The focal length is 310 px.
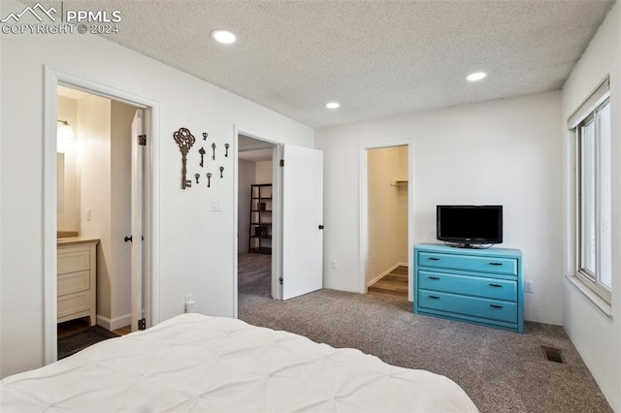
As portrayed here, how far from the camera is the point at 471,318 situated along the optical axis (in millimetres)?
3260

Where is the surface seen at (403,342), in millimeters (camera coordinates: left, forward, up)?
(-840, 2779, -1236)

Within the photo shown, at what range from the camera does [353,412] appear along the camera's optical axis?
3.14ft

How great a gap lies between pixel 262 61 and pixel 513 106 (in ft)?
9.23

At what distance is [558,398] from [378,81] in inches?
112

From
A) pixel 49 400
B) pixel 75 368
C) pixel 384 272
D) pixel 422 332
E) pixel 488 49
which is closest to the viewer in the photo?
pixel 49 400

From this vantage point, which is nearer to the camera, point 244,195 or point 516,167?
point 516,167

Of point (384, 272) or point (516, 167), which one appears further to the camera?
point (384, 272)

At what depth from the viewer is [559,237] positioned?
3225 mm

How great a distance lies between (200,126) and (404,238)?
4720mm

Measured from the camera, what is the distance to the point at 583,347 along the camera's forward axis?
2.45 metres

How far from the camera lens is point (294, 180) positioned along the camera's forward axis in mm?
4223

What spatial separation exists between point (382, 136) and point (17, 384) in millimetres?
4138

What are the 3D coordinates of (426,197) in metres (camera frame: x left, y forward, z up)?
(-1.49, 3.95, 0.12)

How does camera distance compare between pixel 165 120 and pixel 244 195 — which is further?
pixel 244 195

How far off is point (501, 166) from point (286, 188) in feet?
8.48

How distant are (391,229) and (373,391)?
16.4 ft

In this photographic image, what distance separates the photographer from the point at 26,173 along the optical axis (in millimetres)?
1837

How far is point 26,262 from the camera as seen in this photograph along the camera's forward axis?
1.84 metres

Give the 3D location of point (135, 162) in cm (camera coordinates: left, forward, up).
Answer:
(154, 270, 39)

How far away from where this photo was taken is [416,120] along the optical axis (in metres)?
4.04

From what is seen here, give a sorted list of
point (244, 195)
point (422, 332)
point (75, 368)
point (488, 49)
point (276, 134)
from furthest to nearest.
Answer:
point (244, 195)
point (276, 134)
point (422, 332)
point (488, 49)
point (75, 368)

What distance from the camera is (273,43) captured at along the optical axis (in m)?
2.32
